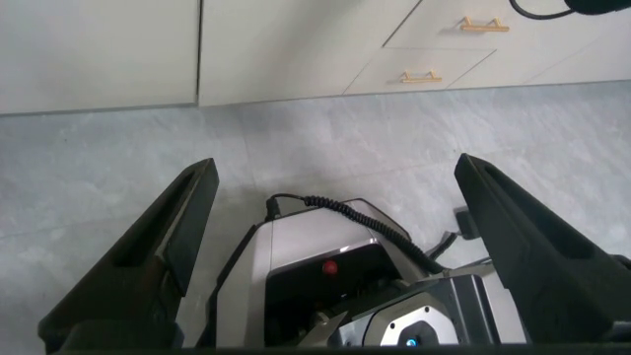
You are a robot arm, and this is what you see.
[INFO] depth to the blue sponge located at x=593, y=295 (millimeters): Not in the image.
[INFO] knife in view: False.
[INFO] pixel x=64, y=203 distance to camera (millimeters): 687
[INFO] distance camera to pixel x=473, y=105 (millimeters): 1244
